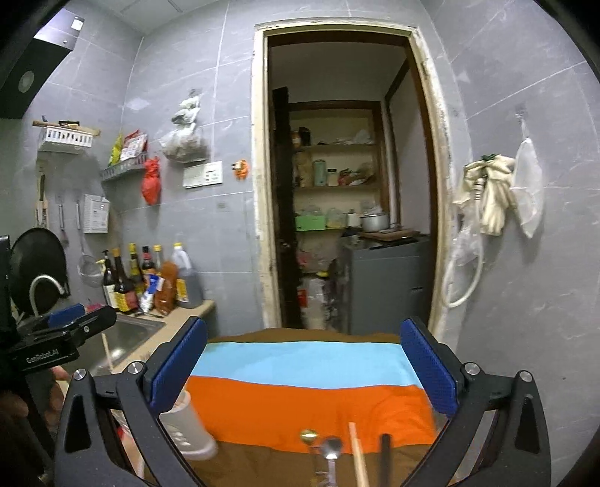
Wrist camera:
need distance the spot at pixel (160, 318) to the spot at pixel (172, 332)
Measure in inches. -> Around 5.4 in.
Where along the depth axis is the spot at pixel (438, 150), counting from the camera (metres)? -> 0.732 m or so.
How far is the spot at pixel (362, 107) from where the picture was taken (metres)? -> Depth: 1.763 m.
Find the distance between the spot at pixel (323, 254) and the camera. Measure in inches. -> It's roughly 84.5 in from the lens.
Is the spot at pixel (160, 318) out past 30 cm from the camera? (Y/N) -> Y
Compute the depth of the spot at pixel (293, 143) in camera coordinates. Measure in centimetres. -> 191.5 cm.
